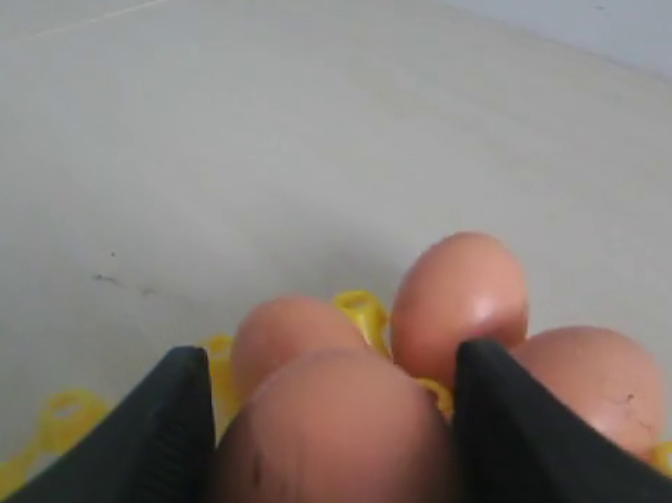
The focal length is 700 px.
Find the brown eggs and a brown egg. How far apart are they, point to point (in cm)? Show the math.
Brown eggs: pixel (459, 292), depth ~ 21.5 cm
Brown egg: pixel (332, 470), depth ~ 9.0 cm
Difference in the image plane ~ 4.1 cm
Depth difference = 21.5 - 9.0 = 12.5 cm
Total distance = sqrt(difference in the image plane**2 + depth difference**2) = sqrt(4.1**2 + 12.5**2) = 13.2 cm
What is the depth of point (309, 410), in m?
0.10
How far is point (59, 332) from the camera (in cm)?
30.6
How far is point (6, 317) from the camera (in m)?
0.32
